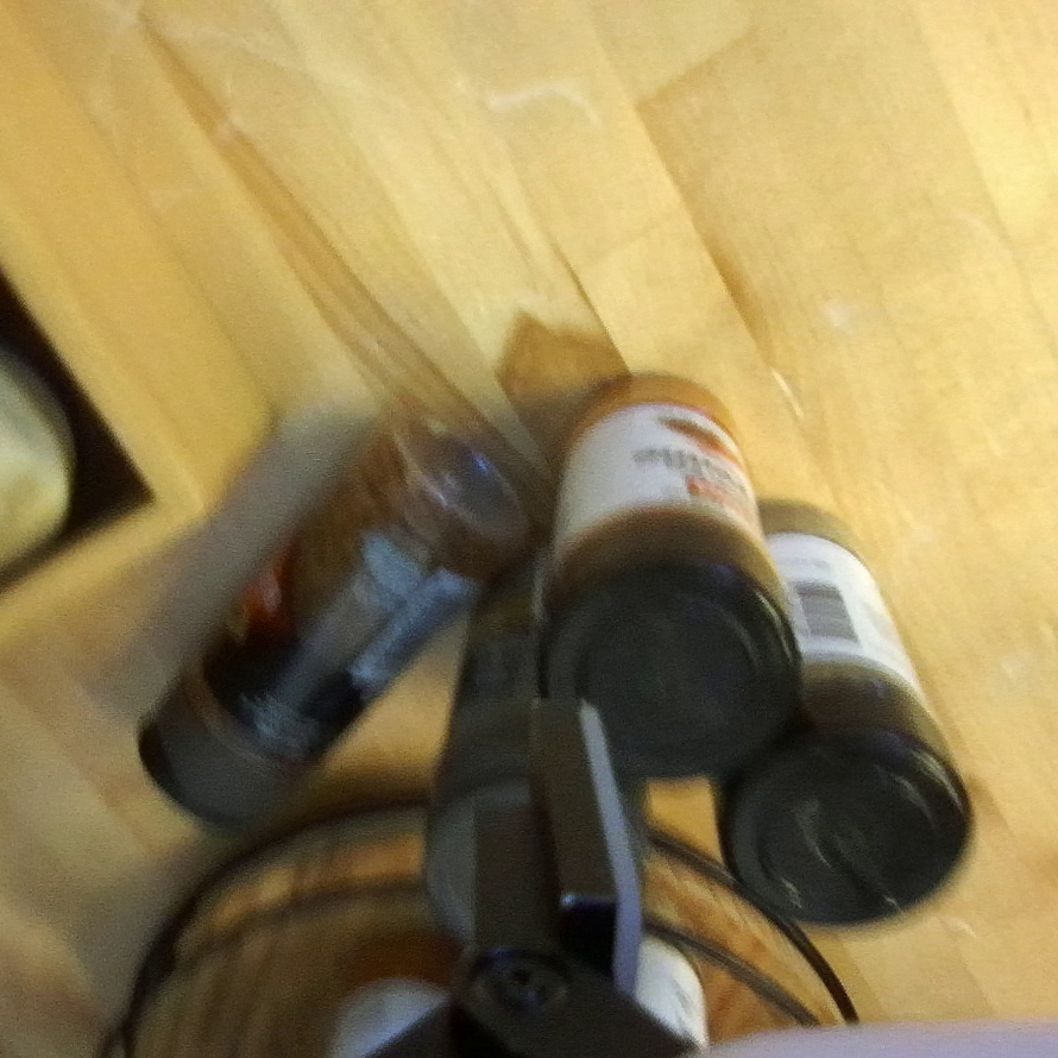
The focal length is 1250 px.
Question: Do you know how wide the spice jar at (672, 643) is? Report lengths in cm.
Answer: 3.7 centimeters.

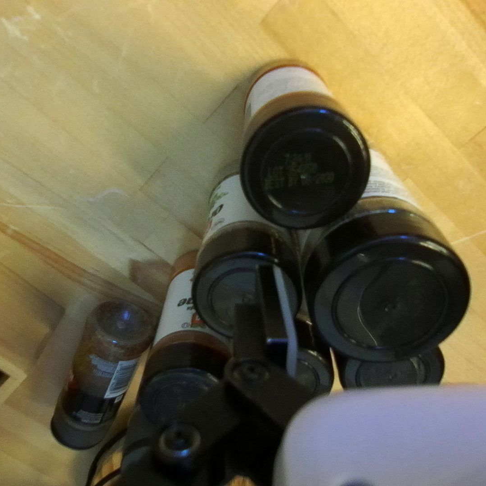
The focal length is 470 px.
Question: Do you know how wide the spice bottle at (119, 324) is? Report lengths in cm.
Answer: 3.9 centimeters.

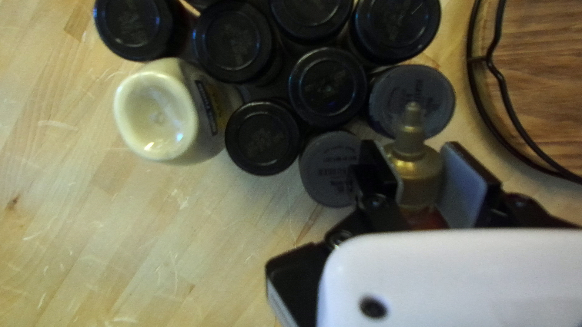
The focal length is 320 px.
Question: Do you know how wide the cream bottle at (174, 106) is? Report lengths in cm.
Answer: 6.1 centimeters.

